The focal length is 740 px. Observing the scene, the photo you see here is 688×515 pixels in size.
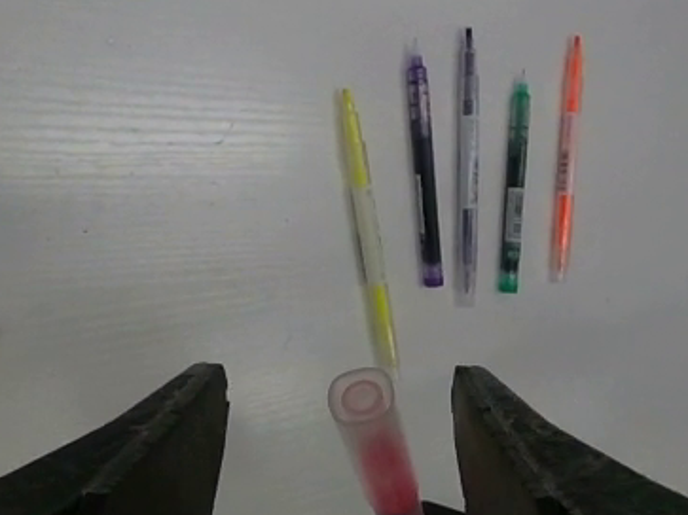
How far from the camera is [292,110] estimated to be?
1.086 feet

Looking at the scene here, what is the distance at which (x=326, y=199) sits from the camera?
34.3 centimetres

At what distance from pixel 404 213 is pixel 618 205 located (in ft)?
0.58

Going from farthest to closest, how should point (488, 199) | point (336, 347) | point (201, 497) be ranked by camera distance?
point (488, 199)
point (336, 347)
point (201, 497)

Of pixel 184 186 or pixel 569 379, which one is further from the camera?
pixel 569 379

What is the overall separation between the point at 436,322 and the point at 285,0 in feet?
0.57

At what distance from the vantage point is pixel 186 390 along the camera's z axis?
124 millimetres

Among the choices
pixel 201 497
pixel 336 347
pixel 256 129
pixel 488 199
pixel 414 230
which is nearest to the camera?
pixel 201 497

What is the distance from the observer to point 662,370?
51.3 cm

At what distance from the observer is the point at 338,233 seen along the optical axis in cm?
34.8

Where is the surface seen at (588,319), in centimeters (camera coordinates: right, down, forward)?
(15.4, 3.9, 46.1)

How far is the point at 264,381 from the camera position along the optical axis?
0.33 meters

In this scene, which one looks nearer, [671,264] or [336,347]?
[336,347]

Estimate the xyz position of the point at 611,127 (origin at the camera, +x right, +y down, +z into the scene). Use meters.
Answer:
(0.167, -0.081, 0.461)

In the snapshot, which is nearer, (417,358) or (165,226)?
(165,226)

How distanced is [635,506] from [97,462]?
6.4 cm

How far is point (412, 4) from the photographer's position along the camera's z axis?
0.37 metres

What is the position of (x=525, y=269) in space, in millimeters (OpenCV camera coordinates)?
(105, 7, 424)

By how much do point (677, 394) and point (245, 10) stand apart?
0.41 metres

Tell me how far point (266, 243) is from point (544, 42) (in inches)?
8.25

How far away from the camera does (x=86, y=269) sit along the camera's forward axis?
0.930 feet

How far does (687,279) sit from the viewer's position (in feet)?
1.72

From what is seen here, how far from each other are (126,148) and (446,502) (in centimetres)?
25.0
